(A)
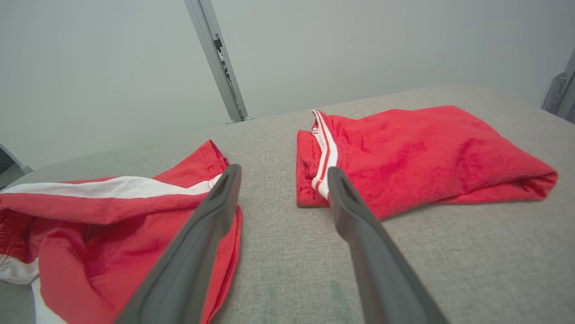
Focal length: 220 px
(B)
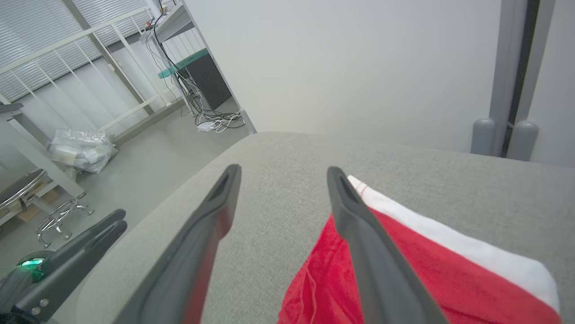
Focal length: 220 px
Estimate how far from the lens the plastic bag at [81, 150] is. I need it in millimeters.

about 1968 mm

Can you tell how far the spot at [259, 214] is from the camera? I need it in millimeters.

about 326 mm

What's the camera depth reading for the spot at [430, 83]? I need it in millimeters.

about 501 mm

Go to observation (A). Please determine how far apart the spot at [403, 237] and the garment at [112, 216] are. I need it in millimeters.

about 251 mm

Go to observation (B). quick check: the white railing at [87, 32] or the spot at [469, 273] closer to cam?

the spot at [469, 273]

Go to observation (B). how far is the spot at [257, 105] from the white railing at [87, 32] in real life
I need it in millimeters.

about 2087 mm

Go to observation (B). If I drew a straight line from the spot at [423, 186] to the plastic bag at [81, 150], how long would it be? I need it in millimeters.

about 2666 mm

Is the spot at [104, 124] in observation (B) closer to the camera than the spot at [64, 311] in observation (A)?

no

